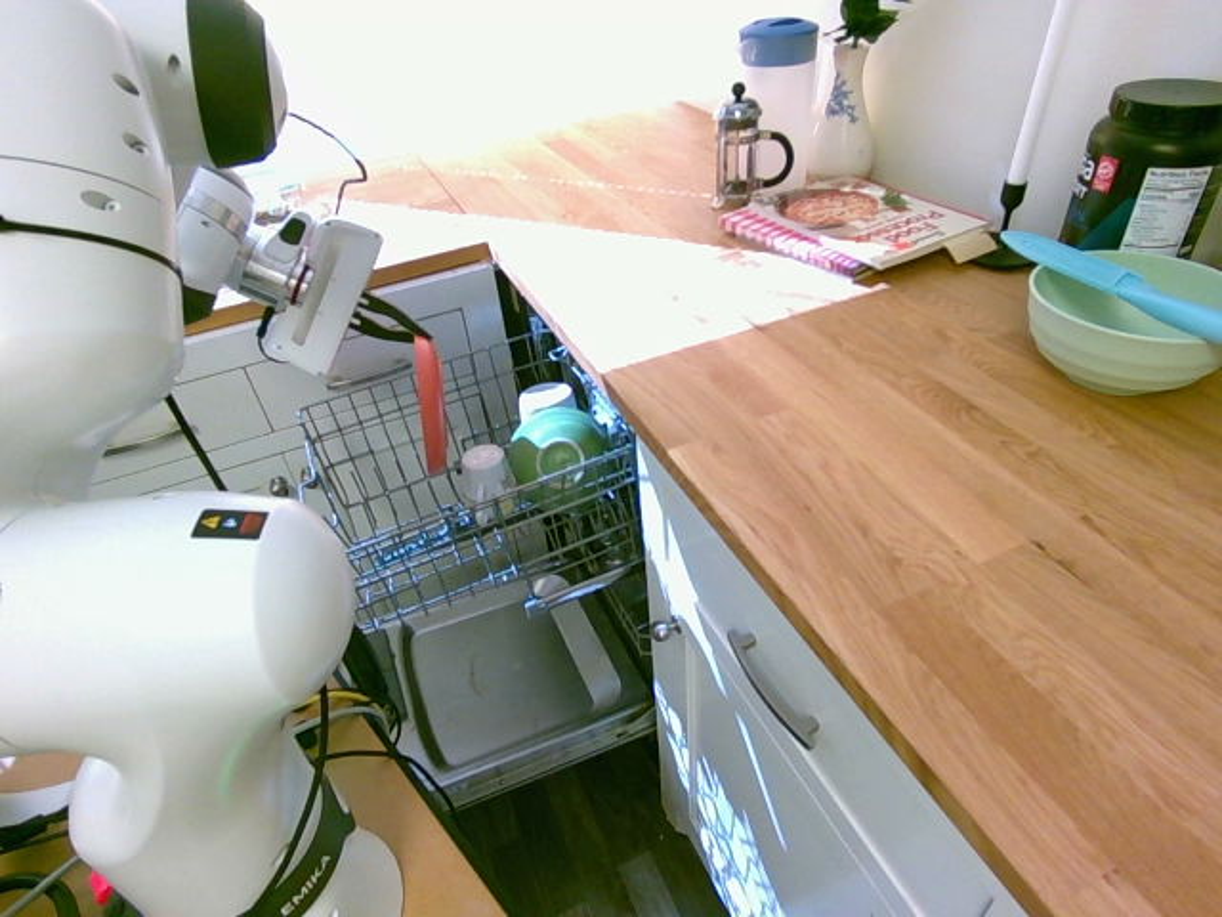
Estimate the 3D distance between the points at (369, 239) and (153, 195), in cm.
29.9
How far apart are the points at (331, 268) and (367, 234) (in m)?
0.062
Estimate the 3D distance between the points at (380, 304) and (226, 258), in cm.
19.0
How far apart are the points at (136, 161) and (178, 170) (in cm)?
4.6
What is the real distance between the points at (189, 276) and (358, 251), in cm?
20.0
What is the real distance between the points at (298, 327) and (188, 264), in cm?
17.5
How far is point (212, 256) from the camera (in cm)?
77.4
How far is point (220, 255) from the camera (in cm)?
78.1
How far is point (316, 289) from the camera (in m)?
0.909
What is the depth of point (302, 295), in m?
0.903
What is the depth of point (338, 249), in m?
0.897
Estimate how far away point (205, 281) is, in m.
0.772
